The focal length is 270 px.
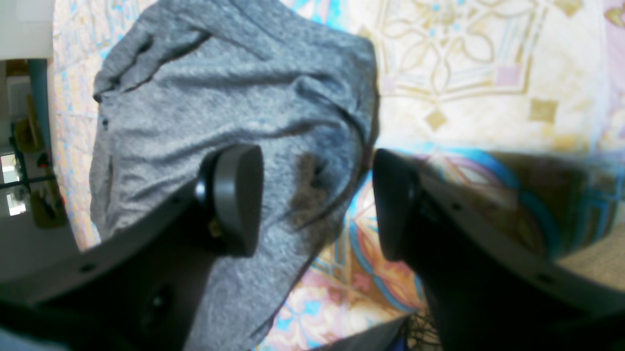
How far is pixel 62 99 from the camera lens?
0.621m

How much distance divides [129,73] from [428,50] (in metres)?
0.313

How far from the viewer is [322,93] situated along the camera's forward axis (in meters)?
0.115

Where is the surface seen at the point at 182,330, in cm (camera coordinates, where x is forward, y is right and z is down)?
(7.5, -3.7, 4.3)

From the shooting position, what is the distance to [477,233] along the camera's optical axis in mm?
63

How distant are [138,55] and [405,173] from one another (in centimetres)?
29.9

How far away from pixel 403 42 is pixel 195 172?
0.678 ft

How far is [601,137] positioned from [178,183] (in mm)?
297

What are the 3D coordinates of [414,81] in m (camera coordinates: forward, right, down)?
(0.113, 0.043, -0.040)

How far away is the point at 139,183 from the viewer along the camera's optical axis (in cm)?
35.7

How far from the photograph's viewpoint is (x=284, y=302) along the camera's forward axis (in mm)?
193

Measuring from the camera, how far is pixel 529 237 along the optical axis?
0.316 ft

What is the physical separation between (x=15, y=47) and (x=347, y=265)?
883 mm

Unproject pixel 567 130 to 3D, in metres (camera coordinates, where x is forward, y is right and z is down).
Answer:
(0.086, 0.083, -0.015)

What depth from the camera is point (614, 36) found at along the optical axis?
0.252 ft

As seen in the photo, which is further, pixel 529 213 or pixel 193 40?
pixel 193 40

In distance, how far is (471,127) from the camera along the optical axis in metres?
0.103

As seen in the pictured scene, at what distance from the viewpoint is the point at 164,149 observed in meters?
0.274

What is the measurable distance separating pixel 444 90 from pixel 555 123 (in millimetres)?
38

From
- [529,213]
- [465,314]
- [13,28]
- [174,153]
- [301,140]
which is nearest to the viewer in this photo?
[465,314]

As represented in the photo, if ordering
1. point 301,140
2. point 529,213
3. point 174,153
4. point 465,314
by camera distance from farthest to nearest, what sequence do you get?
point 174,153 > point 301,140 > point 529,213 > point 465,314

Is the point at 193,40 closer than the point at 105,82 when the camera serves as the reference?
Yes

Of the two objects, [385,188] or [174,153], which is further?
[174,153]
